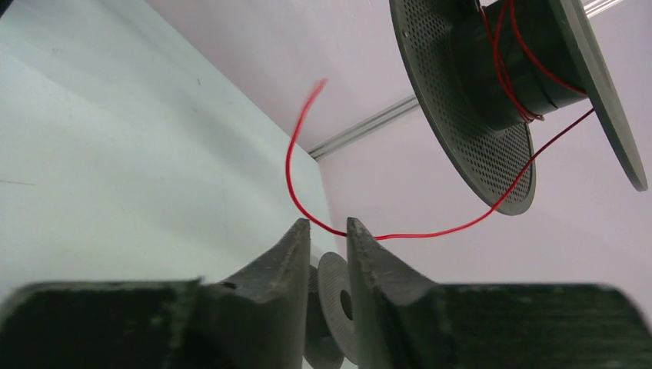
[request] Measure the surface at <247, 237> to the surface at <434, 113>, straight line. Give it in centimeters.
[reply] 41.7 cm
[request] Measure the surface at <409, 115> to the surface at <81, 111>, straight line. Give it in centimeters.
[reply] 76.7 cm
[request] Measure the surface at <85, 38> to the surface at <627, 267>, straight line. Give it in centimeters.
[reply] 89.5 cm
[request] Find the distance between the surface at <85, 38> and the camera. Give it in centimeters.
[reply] 40.5 cm
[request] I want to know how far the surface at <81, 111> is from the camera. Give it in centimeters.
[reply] 35.6 cm
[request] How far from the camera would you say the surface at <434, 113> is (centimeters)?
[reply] 16.7 cm
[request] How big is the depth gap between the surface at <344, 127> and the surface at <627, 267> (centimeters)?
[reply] 40.6 cm
